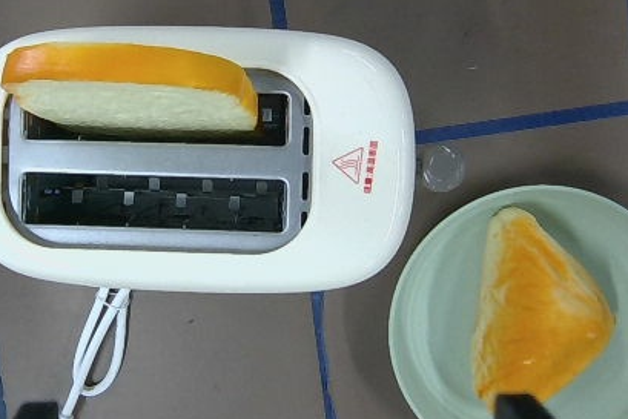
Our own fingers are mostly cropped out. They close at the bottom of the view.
how far from the toaster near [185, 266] are the gripper tips right now
Answer: 18.6 centimeters
Up or down relative to the camera picture to get the arm pointing at the lever?
Answer: up
Which way should I jog the tool to line it up with the lever, left or right?
Answer: right
remaining fingertip advance to the lever?
Answer: 19.6 centimeters
